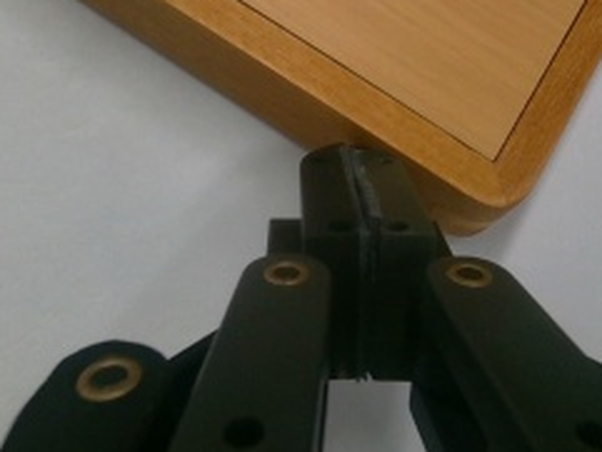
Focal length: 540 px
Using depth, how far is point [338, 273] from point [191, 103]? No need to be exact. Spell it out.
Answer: Six centimetres.
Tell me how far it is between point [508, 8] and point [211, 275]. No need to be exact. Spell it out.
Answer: Nine centimetres.
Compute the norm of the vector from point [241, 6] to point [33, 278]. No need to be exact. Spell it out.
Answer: Seven centimetres.
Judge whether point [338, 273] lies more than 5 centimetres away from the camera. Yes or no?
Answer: Yes.
